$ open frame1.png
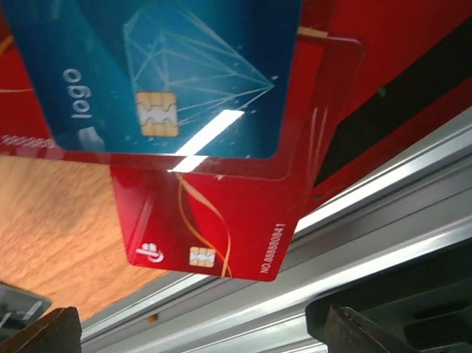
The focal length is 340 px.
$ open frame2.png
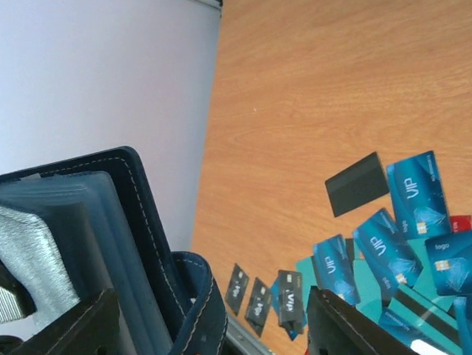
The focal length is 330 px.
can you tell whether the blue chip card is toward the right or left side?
Right
